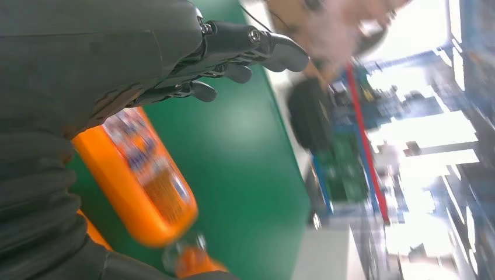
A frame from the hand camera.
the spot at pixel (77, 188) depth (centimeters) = 26.4
